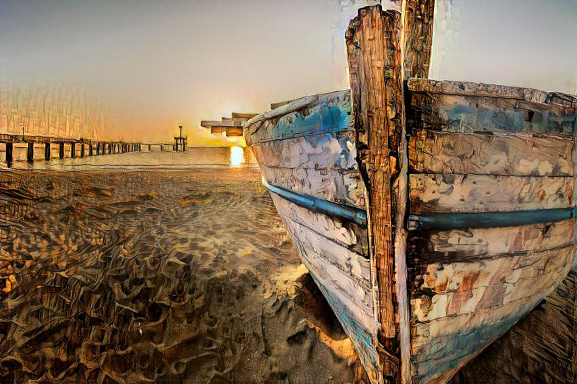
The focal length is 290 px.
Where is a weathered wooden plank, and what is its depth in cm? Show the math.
Pixel: (379, 133)
Edge pixels: (373, 9), (388, 373)
Apparent span = √((388 - 373)² + (373 - 9)²) = 364 px
Physical span ≈ 150.0 cm
Depth = focal length · physical span / apparent span = 290 · 150.0 / 364 = 119.5 cm
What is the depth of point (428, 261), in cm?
138.9
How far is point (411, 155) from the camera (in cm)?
125.6
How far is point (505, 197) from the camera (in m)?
1.38
